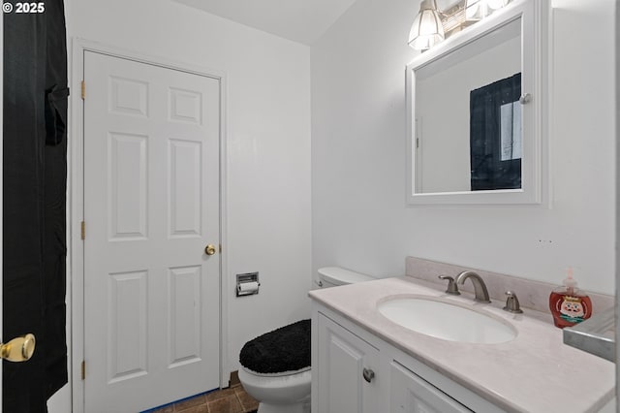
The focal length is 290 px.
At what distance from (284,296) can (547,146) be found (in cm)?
175

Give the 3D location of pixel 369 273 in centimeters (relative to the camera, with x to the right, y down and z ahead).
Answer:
(34, 38, 165)

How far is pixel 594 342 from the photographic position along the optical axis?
25 cm

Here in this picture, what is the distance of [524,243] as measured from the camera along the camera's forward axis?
96 centimetres

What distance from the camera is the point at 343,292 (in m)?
1.14

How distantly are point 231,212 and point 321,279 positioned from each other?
2.41 ft

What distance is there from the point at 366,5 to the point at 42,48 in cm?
154

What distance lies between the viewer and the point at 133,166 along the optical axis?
166cm

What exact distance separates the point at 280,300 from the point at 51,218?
4.63 ft

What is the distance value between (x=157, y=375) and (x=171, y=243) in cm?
77

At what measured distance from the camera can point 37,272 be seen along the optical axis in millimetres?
729

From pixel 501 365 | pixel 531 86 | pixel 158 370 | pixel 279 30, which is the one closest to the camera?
pixel 501 365

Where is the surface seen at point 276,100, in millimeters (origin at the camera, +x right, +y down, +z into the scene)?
(-243, -771, 2113)

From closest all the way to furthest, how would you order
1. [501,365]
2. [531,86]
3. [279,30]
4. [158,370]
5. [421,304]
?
[501,365], [531,86], [421,304], [158,370], [279,30]

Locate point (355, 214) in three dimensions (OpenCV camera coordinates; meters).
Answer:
(0.27, 0.05, 1.77)

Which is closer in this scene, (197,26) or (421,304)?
(421,304)

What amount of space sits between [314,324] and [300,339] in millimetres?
428

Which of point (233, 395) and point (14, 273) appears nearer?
point (14, 273)

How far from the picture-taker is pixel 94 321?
1.56 metres

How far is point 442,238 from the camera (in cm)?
123

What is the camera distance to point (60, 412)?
4.36 feet

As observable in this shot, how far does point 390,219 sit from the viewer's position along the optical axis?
4.91 feet

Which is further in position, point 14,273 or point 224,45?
point 224,45
